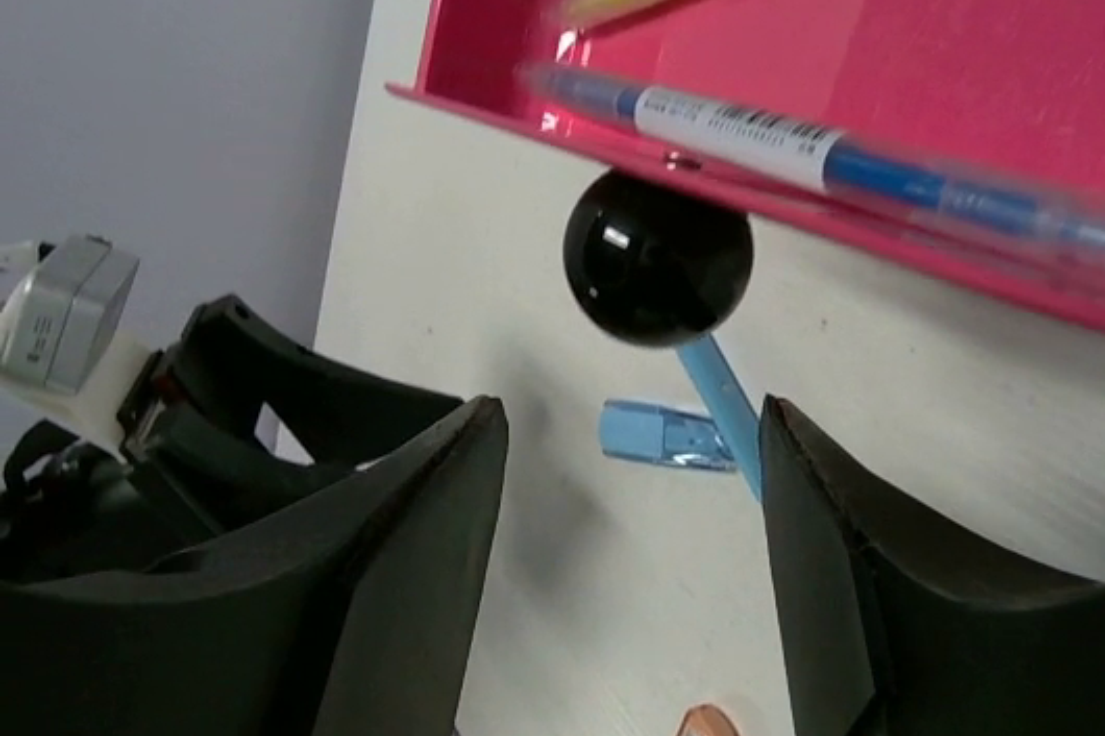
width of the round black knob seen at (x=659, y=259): 30 mm
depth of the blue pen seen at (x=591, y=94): 160 mm
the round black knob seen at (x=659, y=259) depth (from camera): 125 mm
